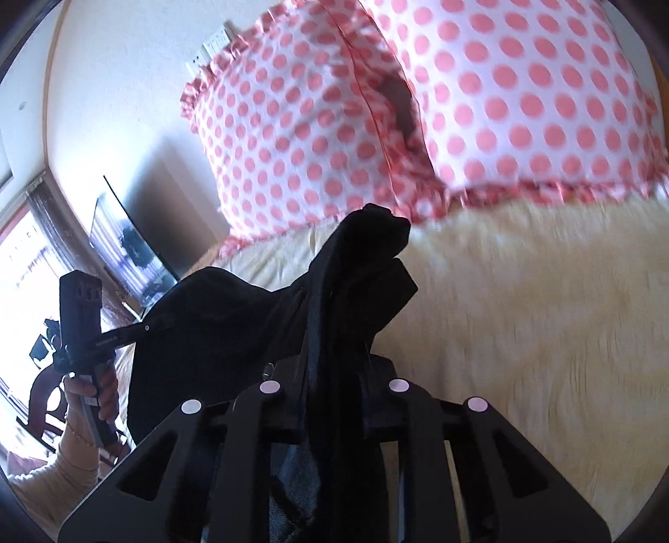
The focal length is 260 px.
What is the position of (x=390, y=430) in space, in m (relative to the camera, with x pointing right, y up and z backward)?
(0.016, -0.045, -0.063)

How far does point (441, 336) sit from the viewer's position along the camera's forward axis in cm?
18.2

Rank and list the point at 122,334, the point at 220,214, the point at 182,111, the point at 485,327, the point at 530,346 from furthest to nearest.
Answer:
the point at 220,214
the point at 182,111
the point at 122,334
the point at 485,327
the point at 530,346

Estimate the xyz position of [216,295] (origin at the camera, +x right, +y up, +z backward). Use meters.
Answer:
(-0.131, -0.024, -0.270)

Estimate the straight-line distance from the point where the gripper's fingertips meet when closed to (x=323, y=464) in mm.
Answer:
64

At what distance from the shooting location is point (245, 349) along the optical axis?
0.212 m

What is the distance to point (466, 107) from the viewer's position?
0.743 ft

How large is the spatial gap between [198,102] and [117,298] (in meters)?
3.035

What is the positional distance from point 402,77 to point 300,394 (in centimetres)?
41.7

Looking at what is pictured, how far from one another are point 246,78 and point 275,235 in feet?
1.061

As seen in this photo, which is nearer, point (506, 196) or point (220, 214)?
point (506, 196)

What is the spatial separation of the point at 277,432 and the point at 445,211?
30.8cm

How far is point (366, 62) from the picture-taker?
0.998ft

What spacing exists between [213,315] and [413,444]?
248 mm

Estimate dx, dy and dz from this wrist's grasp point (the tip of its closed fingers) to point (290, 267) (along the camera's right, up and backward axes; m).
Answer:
(-0.065, 0.046, -0.254)

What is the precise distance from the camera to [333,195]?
0.396m

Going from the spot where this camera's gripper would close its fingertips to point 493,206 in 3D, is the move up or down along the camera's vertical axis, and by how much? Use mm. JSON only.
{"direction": "up", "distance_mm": 119}

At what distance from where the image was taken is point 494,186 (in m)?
0.264

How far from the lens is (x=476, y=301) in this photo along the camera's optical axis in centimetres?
18.8

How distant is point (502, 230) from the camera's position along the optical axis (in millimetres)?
229

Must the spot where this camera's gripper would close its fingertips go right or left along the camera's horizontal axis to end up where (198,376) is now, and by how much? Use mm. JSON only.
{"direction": "left", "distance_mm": 130}

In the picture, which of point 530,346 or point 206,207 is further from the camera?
point 206,207

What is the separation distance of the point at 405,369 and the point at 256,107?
459 mm

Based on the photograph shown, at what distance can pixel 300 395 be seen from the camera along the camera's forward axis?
0.249 feet

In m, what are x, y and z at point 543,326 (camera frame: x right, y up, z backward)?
(0.150, -0.038, -0.138)

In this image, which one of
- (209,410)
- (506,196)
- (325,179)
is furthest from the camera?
(325,179)
